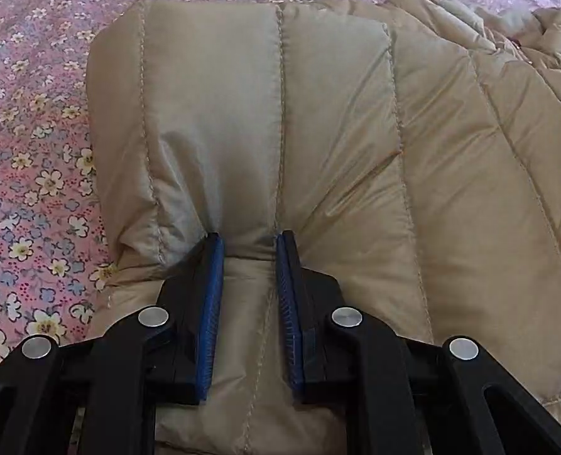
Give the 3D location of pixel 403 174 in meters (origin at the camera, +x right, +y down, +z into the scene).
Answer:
(0.041, -0.016, 0.123)

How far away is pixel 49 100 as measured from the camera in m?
0.153

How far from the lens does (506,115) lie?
0.138 meters

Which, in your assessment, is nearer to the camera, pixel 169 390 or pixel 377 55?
pixel 169 390

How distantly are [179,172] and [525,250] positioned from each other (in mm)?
115

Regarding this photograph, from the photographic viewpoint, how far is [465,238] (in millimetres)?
115

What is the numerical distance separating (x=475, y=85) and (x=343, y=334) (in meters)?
0.124

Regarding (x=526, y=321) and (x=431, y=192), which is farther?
(x=431, y=192)

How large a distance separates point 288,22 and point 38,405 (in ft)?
0.430

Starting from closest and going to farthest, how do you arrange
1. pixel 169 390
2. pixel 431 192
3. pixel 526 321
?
pixel 169 390 → pixel 526 321 → pixel 431 192

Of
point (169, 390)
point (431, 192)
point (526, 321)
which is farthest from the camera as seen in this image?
point (431, 192)

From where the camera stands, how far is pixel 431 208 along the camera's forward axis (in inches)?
4.70

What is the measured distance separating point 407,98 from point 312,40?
41 mm

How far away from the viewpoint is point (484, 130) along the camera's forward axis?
13.3cm

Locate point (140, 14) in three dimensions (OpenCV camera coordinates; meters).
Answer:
(-0.045, -0.068, 0.104)

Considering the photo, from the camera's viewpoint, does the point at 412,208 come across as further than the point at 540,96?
No

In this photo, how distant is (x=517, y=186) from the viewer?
0.124 m

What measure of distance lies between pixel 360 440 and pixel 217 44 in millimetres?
111

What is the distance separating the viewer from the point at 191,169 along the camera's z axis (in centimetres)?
10.7

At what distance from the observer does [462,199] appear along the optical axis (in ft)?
0.395

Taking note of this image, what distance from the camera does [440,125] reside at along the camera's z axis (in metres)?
0.130

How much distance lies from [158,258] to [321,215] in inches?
2.00

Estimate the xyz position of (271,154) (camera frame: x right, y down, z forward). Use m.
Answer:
(-0.003, -0.022, 0.115)
